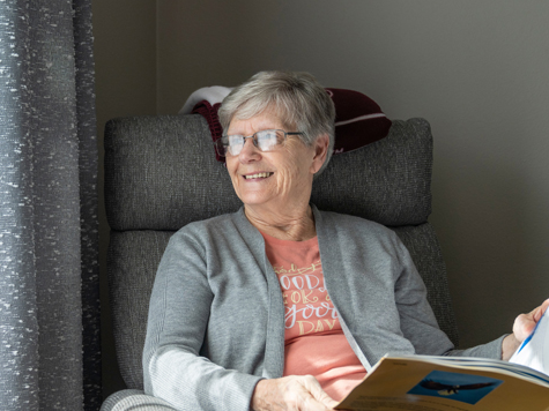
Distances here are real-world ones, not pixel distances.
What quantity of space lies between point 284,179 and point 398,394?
2.01 ft

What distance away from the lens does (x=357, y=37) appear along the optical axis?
2.16 m

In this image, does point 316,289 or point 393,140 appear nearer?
point 316,289

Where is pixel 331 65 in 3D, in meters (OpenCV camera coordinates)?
(0.18, -0.44, 2.18)

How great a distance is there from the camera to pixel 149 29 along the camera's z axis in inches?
85.7

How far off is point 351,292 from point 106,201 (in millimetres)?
593

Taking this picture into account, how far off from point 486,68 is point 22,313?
1534mm

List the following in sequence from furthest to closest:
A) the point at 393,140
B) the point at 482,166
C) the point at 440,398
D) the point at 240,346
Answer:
the point at 482,166, the point at 393,140, the point at 240,346, the point at 440,398

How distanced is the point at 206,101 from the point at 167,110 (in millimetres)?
654

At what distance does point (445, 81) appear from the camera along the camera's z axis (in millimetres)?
2101

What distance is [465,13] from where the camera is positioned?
207 centimetres

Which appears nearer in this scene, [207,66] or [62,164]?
[62,164]

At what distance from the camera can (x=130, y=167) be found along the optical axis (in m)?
1.52

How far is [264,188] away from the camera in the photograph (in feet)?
4.47

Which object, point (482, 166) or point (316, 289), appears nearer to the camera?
point (316, 289)

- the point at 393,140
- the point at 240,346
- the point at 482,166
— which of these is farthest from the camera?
the point at 482,166

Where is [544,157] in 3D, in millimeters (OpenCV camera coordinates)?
(778, -136, 2044)

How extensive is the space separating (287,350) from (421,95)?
113cm

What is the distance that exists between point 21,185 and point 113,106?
2.88 ft

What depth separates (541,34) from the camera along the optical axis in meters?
2.03

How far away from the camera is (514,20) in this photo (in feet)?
6.70

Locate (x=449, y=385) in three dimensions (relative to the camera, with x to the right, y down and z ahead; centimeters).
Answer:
(21, 22, 84)

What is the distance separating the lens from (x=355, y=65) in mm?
2165
